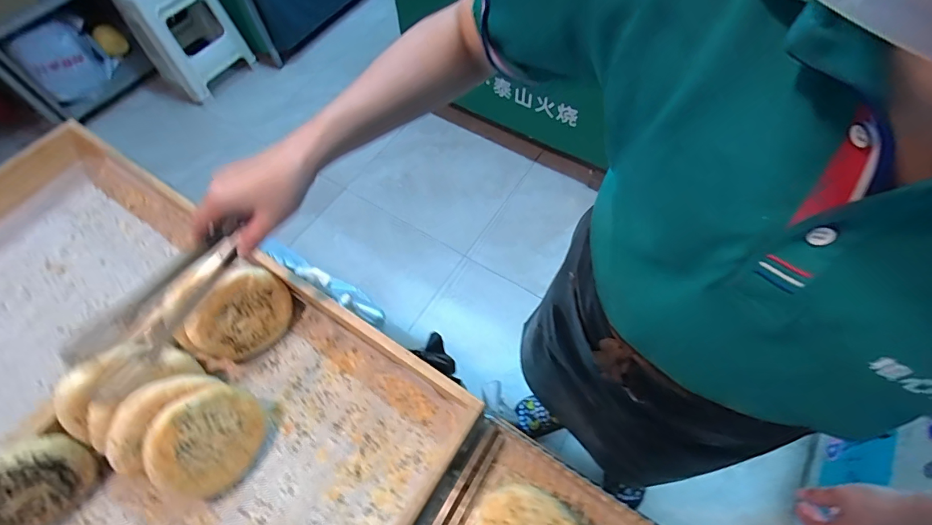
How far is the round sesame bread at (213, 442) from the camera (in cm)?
45.4
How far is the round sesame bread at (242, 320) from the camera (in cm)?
52.9
